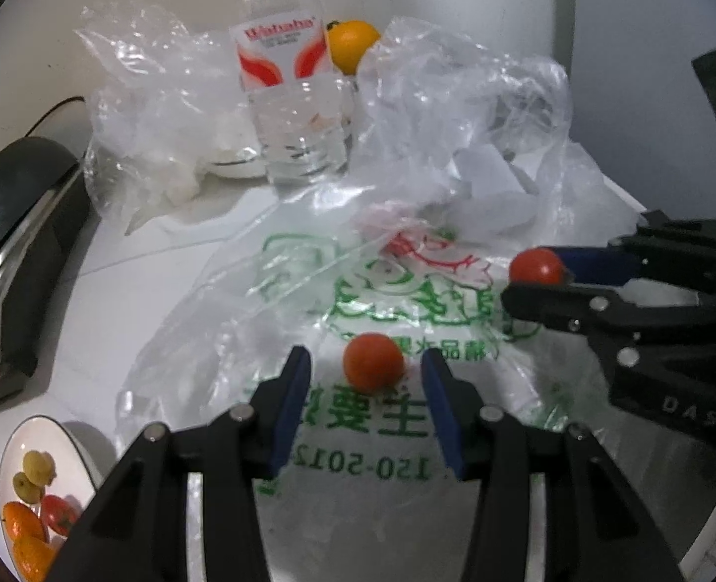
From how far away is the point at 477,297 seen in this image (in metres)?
0.16

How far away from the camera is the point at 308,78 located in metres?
0.15

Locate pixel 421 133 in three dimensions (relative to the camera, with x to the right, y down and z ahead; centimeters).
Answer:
(3.4, -8.5, 14.6)

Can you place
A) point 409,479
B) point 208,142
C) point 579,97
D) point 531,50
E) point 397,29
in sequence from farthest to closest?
point 531,50
point 579,97
point 208,142
point 397,29
point 409,479

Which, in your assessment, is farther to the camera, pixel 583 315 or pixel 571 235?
pixel 571 235

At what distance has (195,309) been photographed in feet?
0.43

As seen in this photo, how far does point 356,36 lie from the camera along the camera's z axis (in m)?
0.30

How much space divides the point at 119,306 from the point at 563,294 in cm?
29.4

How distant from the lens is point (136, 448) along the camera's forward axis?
59mm

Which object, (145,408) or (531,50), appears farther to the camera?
(531,50)

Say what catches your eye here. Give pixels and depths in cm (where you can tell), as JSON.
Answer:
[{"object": "clear water bottle", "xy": [286, 84]}, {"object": "white plate", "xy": [76, 448]}, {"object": "small orange-red tomato", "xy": [373, 360], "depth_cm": 12.8}, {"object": "black cooking appliance", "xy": [14, 207]}, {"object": "back among crumpled clear bags", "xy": [465, 122]}, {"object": "orange fruit", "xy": [351, 44], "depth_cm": 30.8}]

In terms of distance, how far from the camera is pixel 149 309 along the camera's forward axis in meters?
0.19

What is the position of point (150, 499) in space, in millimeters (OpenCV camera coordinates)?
(-47, 48, 45)

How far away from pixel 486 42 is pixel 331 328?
66.4 cm

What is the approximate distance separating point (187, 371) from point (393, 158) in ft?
0.48

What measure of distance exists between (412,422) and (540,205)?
0.14 metres

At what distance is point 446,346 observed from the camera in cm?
15.2

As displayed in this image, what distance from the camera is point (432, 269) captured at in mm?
163
